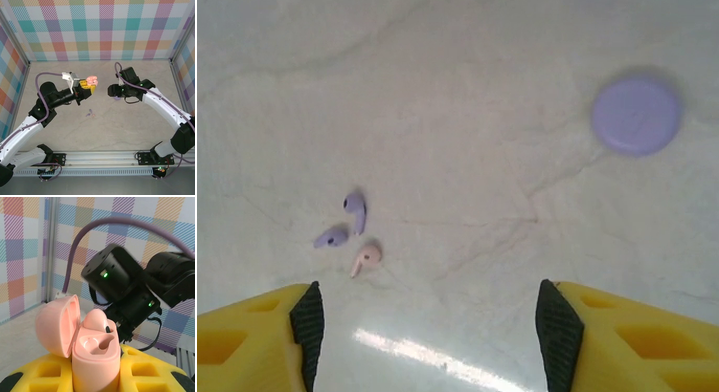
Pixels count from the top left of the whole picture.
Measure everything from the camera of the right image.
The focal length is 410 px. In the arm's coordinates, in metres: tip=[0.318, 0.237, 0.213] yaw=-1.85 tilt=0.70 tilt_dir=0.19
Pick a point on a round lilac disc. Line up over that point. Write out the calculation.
Round lilac disc: at (635, 114)
Where the gripper would land: (533, 244)
Error right in the picture ≈ 0.066 m
Error up in the picture ≈ 0.078 m
Picture right, in the arm's axes = (cos(yaw), sin(yaw)) = (cos(-1.85), sin(-1.85)) = (-0.276, -0.961)
Picture up, in the arm's axes = (-sin(yaw), cos(yaw)) = (0.961, -0.276)
Move = error right * picture right + error up * picture up = 0.066 * (-0.276, -0.961) + 0.078 * (0.961, -0.276) = (0.057, -0.085) m
Target = tip + move = (0.318, 0.237) + (0.057, -0.085) = (0.375, 0.152) m
Length of the move = sqrt(0.057^2 + (-0.085)^2) = 0.102 m
Already lined up (within 0.02 m)? 0.102 >= 0.02, so no
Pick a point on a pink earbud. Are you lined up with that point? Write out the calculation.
Pink earbud: at (365, 258)
Where the gripper would land: (533, 244)
Error right in the picture ≈ -0.127 m
Error up in the picture ≈ -0.011 m
Picture right, in the arm's axes = (cos(yaw), sin(yaw)) = (cos(-1.85), sin(-1.85)) = (-0.276, -0.961)
Picture up, in the arm's axes = (-sin(yaw), cos(yaw)) = (0.961, -0.276)
Move = error right * picture right + error up * picture up = -0.127 * (-0.276, -0.961) + (-0.011) * (0.961, -0.276) = (0.024, 0.125) m
Target = tip + move = (0.318, 0.237) + (0.024, 0.125) = (0.342, 0.362) m
Length of the move = sqrt(0.024^2 + 0.125^2) = 0.127 m
Lined up (within 0.02 m)? 0.127 >= 0.02, so no
